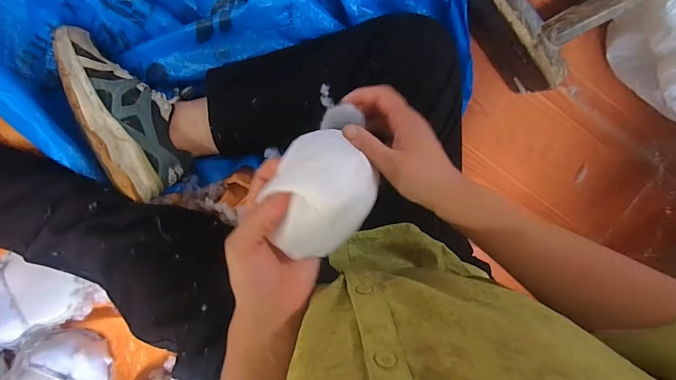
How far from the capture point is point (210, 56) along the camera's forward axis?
1.645ft

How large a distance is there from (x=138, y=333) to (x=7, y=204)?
0.24 metres

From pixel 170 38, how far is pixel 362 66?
0.28 m

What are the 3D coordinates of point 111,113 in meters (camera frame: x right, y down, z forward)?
(-0.318, -0.108, 0.464)

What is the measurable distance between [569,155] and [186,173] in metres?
0.64

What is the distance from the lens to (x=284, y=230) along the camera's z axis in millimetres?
264

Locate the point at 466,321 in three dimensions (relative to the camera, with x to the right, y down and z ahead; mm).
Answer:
(79, 83, 221)

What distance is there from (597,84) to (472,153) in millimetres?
229

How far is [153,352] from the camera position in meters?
0.61

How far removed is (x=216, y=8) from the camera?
485 millimetres

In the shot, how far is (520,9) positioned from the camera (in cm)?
46.5

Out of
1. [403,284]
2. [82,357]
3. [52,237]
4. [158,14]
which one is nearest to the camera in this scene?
[403,284]

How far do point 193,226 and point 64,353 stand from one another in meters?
0.35

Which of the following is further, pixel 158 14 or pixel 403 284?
pixel 158 14

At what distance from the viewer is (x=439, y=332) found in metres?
0.22

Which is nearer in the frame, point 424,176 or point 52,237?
point 424,176

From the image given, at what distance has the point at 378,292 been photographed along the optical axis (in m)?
0.28

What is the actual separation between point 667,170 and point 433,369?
686 millimetres

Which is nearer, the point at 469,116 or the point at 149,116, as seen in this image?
the point at 149,116

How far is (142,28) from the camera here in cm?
50.9

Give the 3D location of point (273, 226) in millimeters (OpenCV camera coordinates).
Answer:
(-50, 28, 262)

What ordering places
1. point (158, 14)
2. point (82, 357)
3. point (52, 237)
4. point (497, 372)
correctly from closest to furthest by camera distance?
point (497, 372), point (52, 237), point (158, 14), point (82, 357)

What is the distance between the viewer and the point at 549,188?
2.048ft
